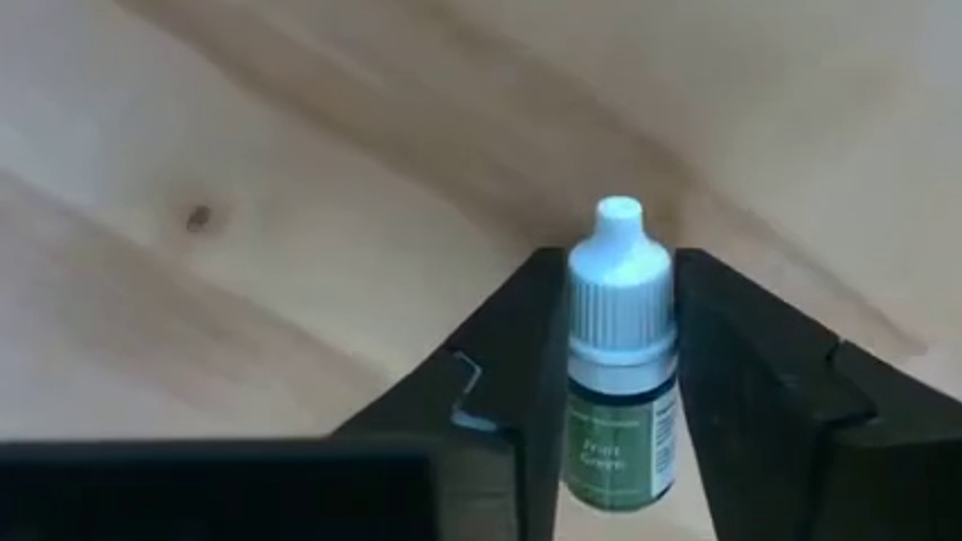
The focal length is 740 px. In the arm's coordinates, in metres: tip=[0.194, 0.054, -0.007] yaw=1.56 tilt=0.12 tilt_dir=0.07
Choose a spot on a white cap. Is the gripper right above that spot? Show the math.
White cap: pixel (616, 269)
Going straight down, the gripper lands at: (635, 290)
Offset right in the image ≈ -0.004 m
Offset up in the image ≈ 0.009 m
Image right, in the arm's axes = (cos(yaw), sin(yaw)) = (cos(1.56), sin(1.56)) = (0.011, 1.000)
Image up, in the arm's axes = (-sin(yaw), cos(yaw)) = (-1.000, 0.011)
Move = offset right × image right + offset up × image up = -0.004 × (0.011, 1.000) + 0.009 × (-1.000, 0.011) = (-0.009, -0.004) m
Goal = tip + move = (0.194, 0.054) + (-0.009, -0.004) = (0.185, 0.050) m
Distance to move = √((-0.009)² + (-0.004)²) = 0.010 m
Lined up (within 0.02 m)? 0.010 < 0.02, so yes
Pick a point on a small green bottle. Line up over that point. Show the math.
Small green bottle: pixel (616, 415)
Going straight down, the gripper lands at: (635, 290)
Offset right in the image ≈ -0.004 m
Offset up in the image ≈ -0.010 m
Image right, in the arm's axes = (cos(yaw), sin(yaw)) = (cos(1.56), sin(1.56)) = (0.011, 1.000)
Image up, in the arm's axes = (-sin(yaw), cos(yaw)) = (-1.000, 0.011)
Move = offset right × image right + offset up × image up = -0.004 × (0.011, 1.000) + (-0.010) × (-1.000, 0.011) = (0.010, -0.004) m
Goal = tip + move = (0.194, 0.054) + (0.010, -0.004) = (0.204, 0.050) m
Distance to move = √(0.010² + (-0.004)²) = 0.011 m
Already lined up (within 0.02 m)? 0.011 < 0.02, so yes
